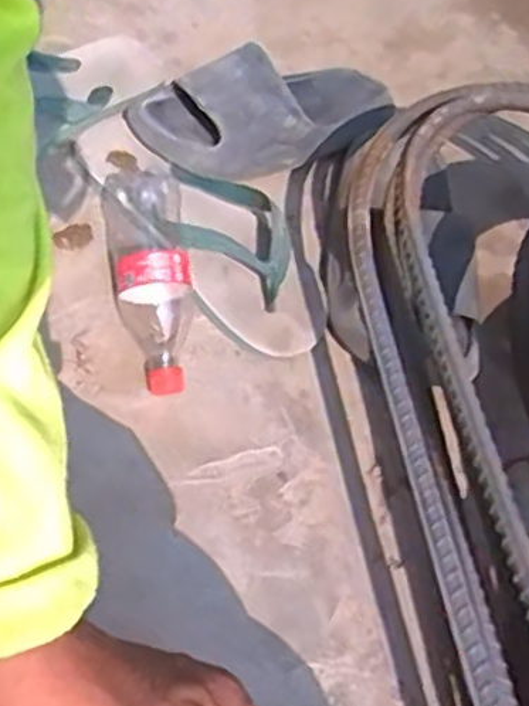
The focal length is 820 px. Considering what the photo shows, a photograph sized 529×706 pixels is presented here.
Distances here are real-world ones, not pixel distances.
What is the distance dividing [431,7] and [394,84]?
0.595 feet

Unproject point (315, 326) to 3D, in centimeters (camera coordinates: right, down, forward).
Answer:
(3.7, -2.2, 64.6)

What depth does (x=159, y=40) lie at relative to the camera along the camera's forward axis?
0.779m

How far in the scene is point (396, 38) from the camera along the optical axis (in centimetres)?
84.8

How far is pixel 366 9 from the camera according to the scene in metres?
0.886

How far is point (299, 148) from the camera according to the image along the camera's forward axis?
71.3 centimetres

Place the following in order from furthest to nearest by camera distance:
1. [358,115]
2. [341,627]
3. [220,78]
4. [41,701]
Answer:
1. [358,115]
2. [220,78]
3. [341,627]
4. [41,701]

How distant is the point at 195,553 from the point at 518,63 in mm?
607

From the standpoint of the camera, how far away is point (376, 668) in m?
0.534

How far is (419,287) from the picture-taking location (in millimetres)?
546

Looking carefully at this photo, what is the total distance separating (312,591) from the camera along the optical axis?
542 mm

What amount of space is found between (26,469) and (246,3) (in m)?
0.748

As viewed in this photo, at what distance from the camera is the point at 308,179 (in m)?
0.741

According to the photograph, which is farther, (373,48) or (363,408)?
(373,48)

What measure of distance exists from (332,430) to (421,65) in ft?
1.334

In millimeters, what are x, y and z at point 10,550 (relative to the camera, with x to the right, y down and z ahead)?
(-73, 56, 233)

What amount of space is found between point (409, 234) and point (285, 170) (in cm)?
20.0

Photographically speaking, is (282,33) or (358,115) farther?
(282,33)

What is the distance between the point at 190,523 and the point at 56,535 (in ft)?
1.005

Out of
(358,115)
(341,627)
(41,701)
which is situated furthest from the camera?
(358,115)

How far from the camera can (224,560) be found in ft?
1.758

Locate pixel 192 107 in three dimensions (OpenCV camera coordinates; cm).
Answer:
(-6.2, -21.3, 69.1)

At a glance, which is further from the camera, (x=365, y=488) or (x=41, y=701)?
(x=365, y=488)
